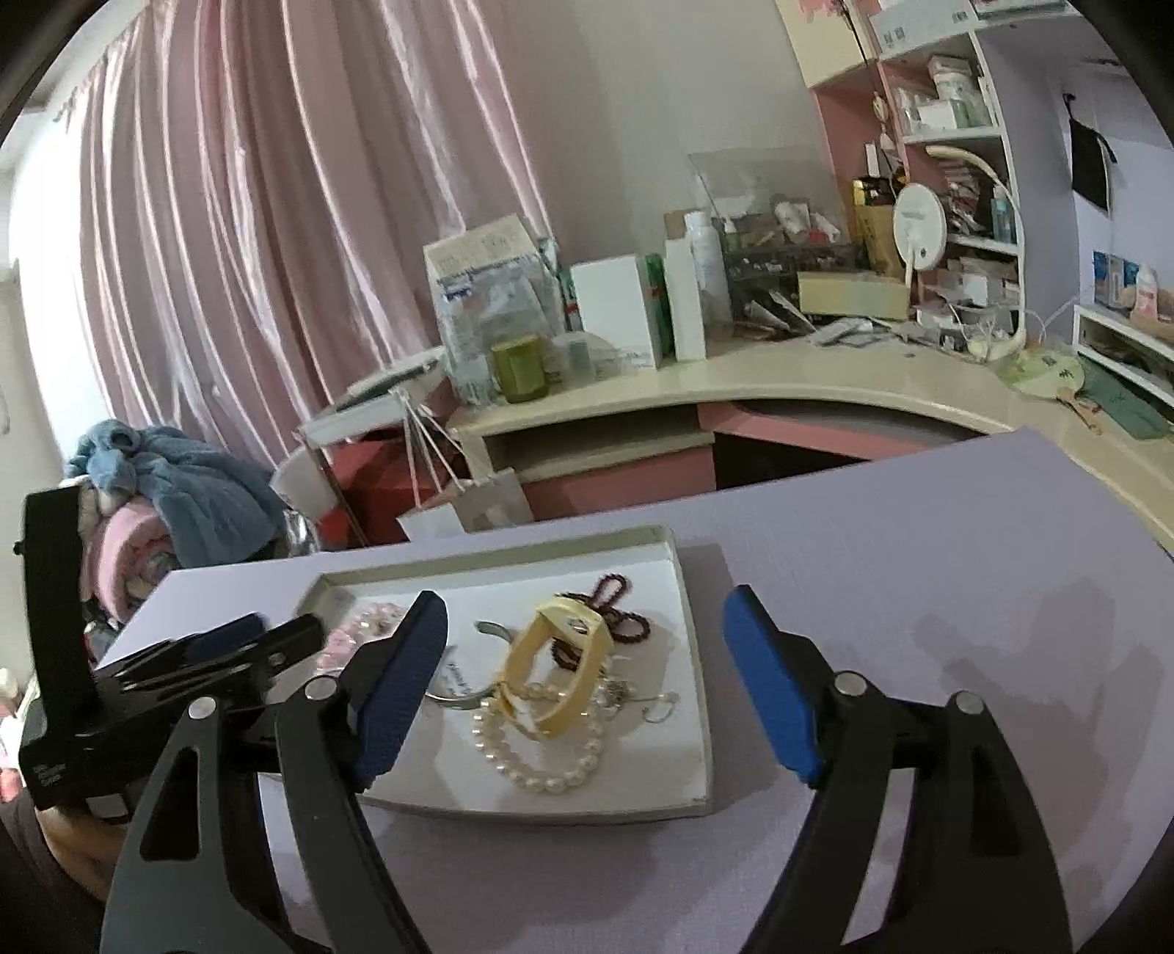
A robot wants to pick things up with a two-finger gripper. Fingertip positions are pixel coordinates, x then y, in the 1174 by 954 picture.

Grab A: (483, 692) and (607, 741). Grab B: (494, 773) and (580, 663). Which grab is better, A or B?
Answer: A

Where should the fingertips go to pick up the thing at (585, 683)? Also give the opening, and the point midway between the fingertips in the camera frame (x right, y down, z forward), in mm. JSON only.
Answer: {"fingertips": [[493, 721], [621, 641]], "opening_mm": 86, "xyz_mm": [-15, 113, 232]}

